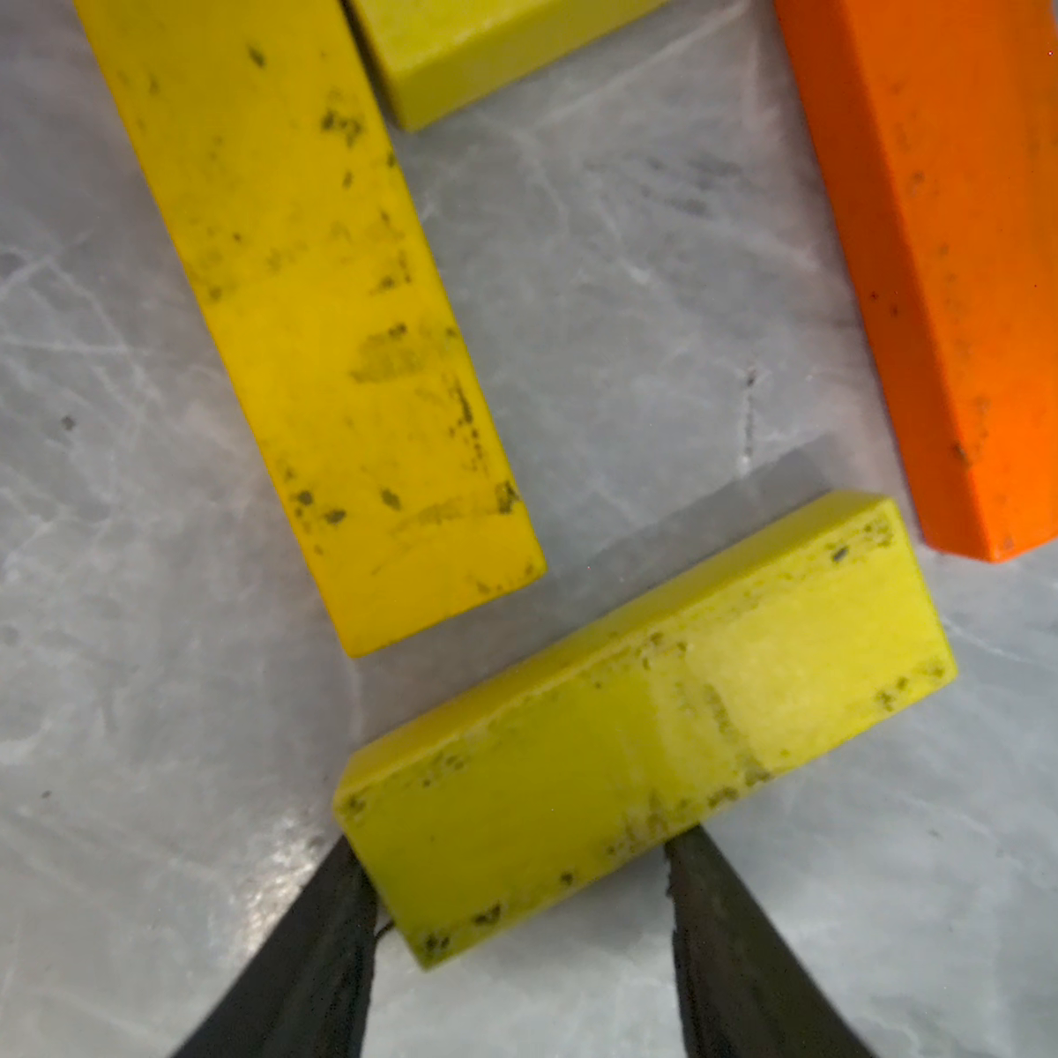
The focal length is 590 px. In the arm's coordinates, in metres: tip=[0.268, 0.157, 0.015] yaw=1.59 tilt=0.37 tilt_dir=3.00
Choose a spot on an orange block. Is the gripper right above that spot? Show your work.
Orange block: pixel (935, 93)
Where the gripper would land: (530, 856)
Offset right in the image ≈ 0.053 m
Offset up in the image ≈ 0.105 m
Image right, in the arm's axes = (cos(yaw), sin(yaw)) = (cos(1.59), sin(1.59)) = (-0.019, 1.000)
Image up, in the arm's axes = (-sin(yaw), cos(yaw)) = (-1.000, -0.019)
Move = offset right × image right + offset up × image up = 0.053 × (-0.019, 1.000) + 0.105 × (-1.000, -0.019) = (-0.106, 0.051) m
New position = tip + move = (0.268, 0.157) + (-0.106, 0.051) = (0.162, 0.208) m
Distance to move = √((-0.106)² + 0.051²) = 0.118 m
Lined up (within 0.02 m)? 0.118 ≥ 0.02, so no
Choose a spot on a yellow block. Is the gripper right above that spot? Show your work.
Yellow block: pixel (242, 93)
Where the gripper would land: (530, 856)
Offset right in the image ≈ -0.037 m
Offset up in the image ≈ 0.100 m
Image right, in the arm's axes = (cos(yaw), sin(yaw)) = (cos(1.59), sin(1.59)) = (-0.019, 1.000)
Image up, in the arm's axes = (-sin(yaw), cos(yaw)) = (-1.000, -0.019)
Move = offset right × image right + offset up × image up = -0.037 × (-0.019, 1.000) + 0.100 × (-1.000, -0.019) = (-0.099, -0.039) m
New position = tip + move = (0.268, 0.157) + (-0.099, -0.039) = (0.169, 0.118) m
Distance to move = √((-0.099)² + (-0.039)²) = 0.106 m
Lined up (within 0.02 m)? 0.106 ≥ 0.02, so no
